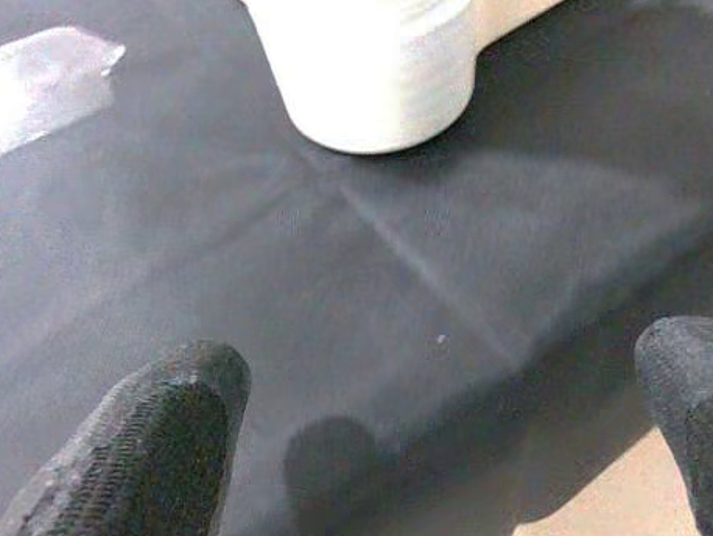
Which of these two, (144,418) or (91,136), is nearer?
(144,418)

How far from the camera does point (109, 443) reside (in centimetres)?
7.0

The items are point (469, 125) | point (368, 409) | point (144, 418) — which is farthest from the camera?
point (469, 125)

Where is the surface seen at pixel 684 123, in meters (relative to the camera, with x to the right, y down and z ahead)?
(0.096, -0.042, 0.178)

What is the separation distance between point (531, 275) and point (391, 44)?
68 millimetres

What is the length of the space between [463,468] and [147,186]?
4.74 inches

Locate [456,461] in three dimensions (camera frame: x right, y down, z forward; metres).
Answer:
(0.023, 0.045, 0.144)

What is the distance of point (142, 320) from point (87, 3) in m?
0.156

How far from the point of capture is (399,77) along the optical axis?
16.6 cm

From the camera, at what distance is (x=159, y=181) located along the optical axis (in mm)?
191

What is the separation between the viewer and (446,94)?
0.581 feet

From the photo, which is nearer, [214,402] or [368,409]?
[214,402]

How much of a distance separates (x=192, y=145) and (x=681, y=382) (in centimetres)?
15.8

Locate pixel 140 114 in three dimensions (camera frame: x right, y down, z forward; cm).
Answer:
(-6.9, -4.9, 21.0)

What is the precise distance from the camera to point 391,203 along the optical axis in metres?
0.177

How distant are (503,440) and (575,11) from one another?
5.83 inches

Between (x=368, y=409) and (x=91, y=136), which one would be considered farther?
(x=91, y=136)

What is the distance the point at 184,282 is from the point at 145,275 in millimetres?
11

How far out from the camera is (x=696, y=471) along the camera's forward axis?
7.8 cm

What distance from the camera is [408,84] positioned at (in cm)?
16.9

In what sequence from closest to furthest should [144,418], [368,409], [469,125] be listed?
[144,418]
[368,409]
[469,125]

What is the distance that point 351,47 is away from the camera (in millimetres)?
158

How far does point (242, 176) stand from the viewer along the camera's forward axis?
18.8cm
